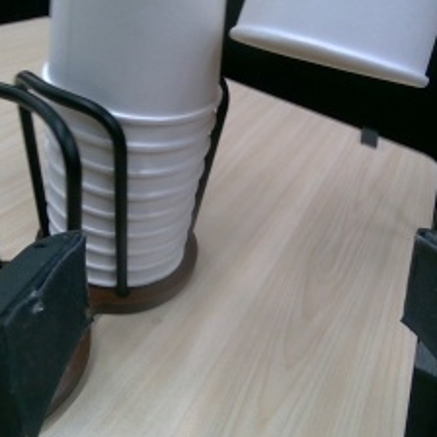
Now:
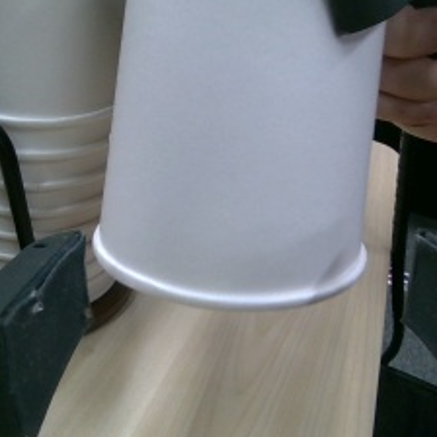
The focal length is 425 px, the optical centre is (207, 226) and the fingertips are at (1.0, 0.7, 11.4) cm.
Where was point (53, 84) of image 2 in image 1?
[165, 89]
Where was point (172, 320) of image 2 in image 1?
[231, 299]
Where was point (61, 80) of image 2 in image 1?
[172, 86]
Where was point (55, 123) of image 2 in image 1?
[163, 122]
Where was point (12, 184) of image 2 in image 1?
[120, 173]
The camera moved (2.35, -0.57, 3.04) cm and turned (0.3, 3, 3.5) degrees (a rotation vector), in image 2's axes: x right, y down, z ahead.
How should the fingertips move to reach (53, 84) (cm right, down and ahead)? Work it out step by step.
Same point in image 1: (165, 89)
Lens distortion: small
Without the rotation = (165, 89) rotated by (-0.3, -3, -3.5) degrees = (134, 94)
Disparity in x = 134 - 53 = 81 px
Pixels from centre = 134 - 207 = -73 px
Depth = (focal length * move right - pixels from centre * move ahead) / disparity = (425 * 2.35 - (-73) * 3.04) / 81 = (998.75 - (-221.92)) / 81 = 1220.67 / 81 = 15.1 cm
Right of the camera = (x - centre x) * depth / focal length = (53 - 207) * 15.1 / 425 = -5.5 cm
Down from the camera = (y - centre y) * depth / focal length = (84 - 226) * 15.1 / 425 = -5.0 cm
From the fingertips = (right, down, depth) - fingertips = (-5.5, -5.0, 15.1) - (1.0, 0.7, 11.4) = (-6.5, -5.7, 3.7) cm
Would the fingertips close on that exact spot? no
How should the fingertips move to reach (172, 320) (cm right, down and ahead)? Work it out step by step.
Same point in image 1: (231, 299)
Lens distortion: small
Without the rotation = (231, 299) rotated by (-0.3, -3, -3.5) degrees = (213, 300)
Disparity in x = 213 - 172 = 41 px
Pixels from centre = 213 - 207 = 6 px
Depth = (focal length * move right - pixels from centre * move ahead) / disparity = (425 * 2.35 - 6 * 3.04) / 41 = (998.75 - 18.24) / 41 = 980.51 / 41 = 23.9 cm
Right of the camera = (x - centre x) * depth / focal length = (172 - 207) * 23.9 / 425 = -2.0 cm
Down from the camera = (y - centre y) * depth / focal length = (320 - 226) * 23.9 / 425 = 5.3 cm
From the fingertips = (right, down, depth) - fingertips = (-2.0, 5.3, 23.9) - (1.0, 0.7, 11.4) = (-3.0, 4.6, 12.5) cm
Would the fingertips close on that exact spot? no
